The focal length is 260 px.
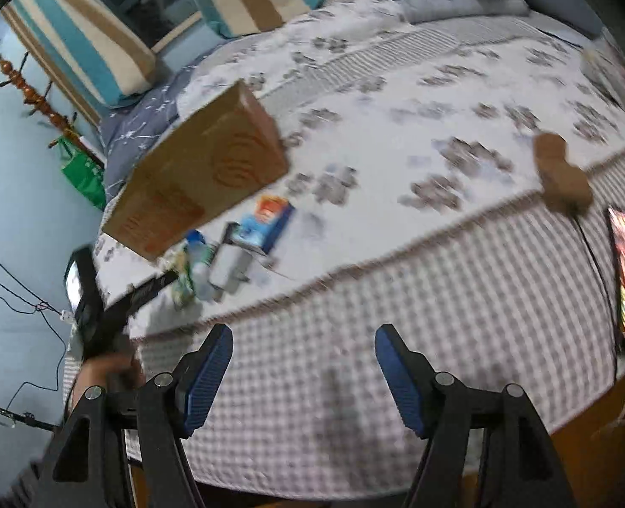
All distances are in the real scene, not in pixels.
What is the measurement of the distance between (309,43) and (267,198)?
618 mm

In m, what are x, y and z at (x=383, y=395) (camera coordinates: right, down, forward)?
(0.056, 0.109, 0.175)

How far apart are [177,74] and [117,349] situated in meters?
1.215

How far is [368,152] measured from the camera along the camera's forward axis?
0.323 m

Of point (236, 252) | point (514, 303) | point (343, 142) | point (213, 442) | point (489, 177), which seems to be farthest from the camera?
point (343, 142)

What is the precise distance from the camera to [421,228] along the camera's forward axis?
0.236 meters

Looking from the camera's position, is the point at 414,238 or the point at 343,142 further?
the point at 343,142

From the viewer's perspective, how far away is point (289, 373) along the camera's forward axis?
218 millimetres

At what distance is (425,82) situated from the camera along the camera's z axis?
1.155 ft

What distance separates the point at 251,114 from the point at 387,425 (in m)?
0.372

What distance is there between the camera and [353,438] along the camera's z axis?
0.537 feet

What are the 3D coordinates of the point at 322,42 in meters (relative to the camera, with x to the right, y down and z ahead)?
(0.038, -0.627, 0.581)

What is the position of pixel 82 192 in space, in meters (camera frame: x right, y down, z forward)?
(-1.213, -0.336, 0.948)

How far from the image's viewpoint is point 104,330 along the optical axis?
189 mm

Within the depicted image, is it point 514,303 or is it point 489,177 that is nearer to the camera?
point 514,303

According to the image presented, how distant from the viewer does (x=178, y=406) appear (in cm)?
6.3

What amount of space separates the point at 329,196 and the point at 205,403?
274 millimetres

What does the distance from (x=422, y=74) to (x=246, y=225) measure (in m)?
0.421

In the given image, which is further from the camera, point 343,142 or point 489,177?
point 343,142

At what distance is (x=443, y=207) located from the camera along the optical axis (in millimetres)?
236

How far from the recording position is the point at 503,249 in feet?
0.608

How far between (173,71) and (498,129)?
1386 millimetres

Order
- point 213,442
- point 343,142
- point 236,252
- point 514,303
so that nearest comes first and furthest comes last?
point 514,303
point 213,442
point 236,252
point 343,142
